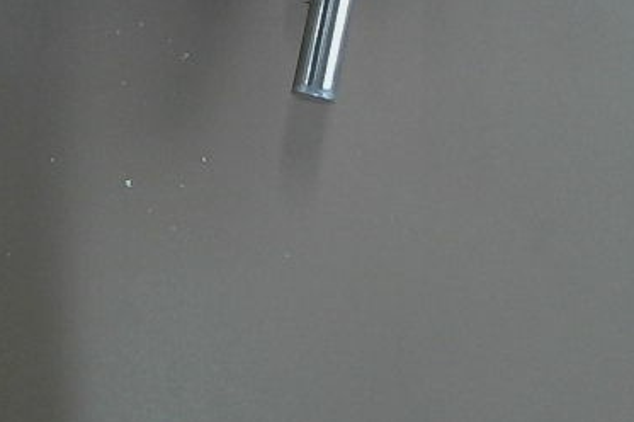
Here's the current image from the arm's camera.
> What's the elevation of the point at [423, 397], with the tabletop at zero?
0.0 inches
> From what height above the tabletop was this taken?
14.7 inches
